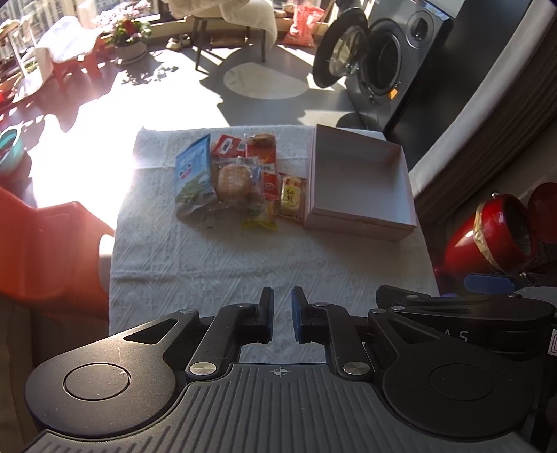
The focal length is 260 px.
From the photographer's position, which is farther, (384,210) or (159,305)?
(384,210)

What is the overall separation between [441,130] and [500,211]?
0.43 meters

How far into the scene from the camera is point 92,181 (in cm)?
100.6

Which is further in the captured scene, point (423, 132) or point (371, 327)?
point (423, 132)

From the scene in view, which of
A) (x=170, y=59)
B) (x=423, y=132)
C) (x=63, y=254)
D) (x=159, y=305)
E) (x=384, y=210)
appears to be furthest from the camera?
(x=170, y=59)

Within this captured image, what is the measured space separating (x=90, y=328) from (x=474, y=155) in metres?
1.44

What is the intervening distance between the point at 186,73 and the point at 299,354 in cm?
171.2

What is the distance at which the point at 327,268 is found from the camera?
1.398 feet

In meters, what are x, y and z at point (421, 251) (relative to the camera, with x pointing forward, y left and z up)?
(0.468, -0.287, -0.043)

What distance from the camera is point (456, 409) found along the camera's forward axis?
0.04m

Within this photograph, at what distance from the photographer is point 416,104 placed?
926 millimetres

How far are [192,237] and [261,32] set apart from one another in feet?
5.20

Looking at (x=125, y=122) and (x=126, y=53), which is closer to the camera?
(x=125, y=122)

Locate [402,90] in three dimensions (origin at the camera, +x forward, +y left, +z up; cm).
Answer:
(95.1, -55.6, 62.4)

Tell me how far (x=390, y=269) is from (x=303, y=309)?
0.39m

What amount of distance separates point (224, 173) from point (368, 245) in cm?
28.3

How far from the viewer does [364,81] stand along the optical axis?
4.108 ft

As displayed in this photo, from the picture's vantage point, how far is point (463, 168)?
69.0 centimetres

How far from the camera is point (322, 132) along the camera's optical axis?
1.587 feet

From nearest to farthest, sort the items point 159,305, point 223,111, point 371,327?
1. point 371,327
2. point 159,305
3. point 223,111

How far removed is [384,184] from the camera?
51.1 cm

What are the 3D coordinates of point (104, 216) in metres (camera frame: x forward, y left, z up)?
(0.949, 0.760, 0.059)

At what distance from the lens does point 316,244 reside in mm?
443
